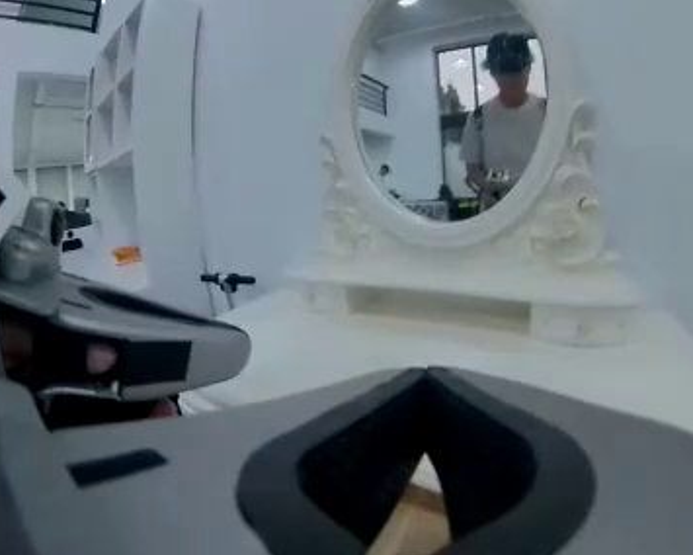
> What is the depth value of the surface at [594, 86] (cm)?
about 34.3 centimetres
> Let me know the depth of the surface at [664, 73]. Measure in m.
about 0.253 metres
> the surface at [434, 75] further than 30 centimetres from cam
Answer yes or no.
yes
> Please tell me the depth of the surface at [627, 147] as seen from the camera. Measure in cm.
about 34.8 centimetres
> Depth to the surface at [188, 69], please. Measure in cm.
about 101.3 centimetres
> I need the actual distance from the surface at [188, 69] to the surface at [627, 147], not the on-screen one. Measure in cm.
about 149.6 centimetres
